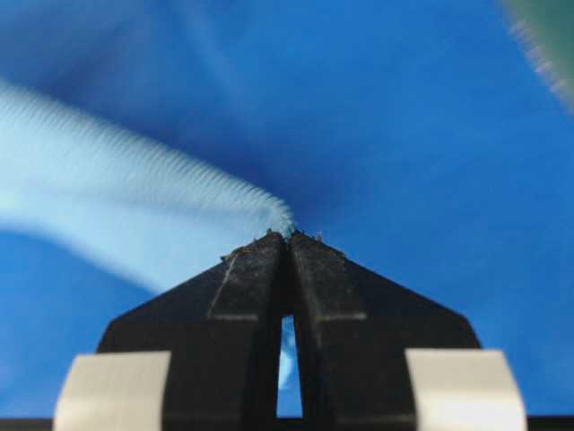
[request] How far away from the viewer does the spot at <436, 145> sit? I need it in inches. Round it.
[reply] approx. 13 in
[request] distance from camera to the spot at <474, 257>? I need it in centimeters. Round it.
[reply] approx. 31 cm
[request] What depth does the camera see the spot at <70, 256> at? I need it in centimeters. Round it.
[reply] approx. 31 cm
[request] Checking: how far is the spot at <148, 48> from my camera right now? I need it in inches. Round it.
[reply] approx. 14 in
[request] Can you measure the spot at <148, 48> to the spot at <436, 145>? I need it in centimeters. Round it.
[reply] approx. 18 cm
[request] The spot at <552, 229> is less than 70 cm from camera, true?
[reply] yes
